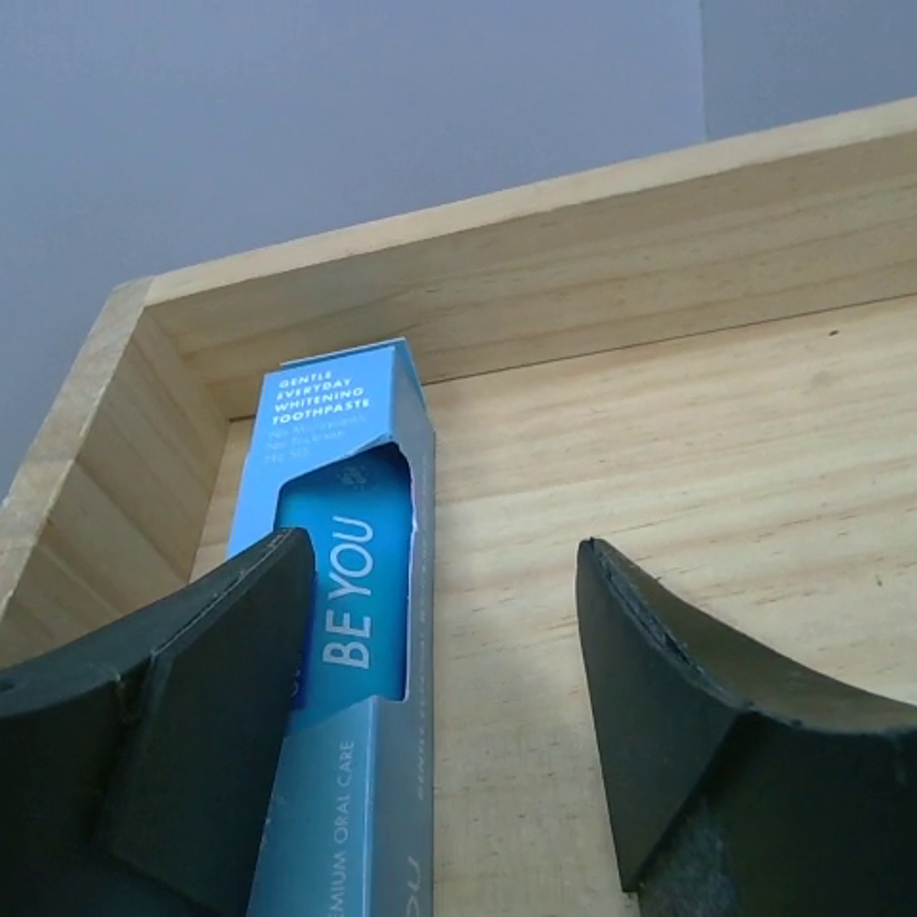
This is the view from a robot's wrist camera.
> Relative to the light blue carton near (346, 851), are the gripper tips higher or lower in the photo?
higher
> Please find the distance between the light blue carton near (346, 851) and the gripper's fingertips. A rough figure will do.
56 millimeters
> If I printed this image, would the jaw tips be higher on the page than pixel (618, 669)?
yes
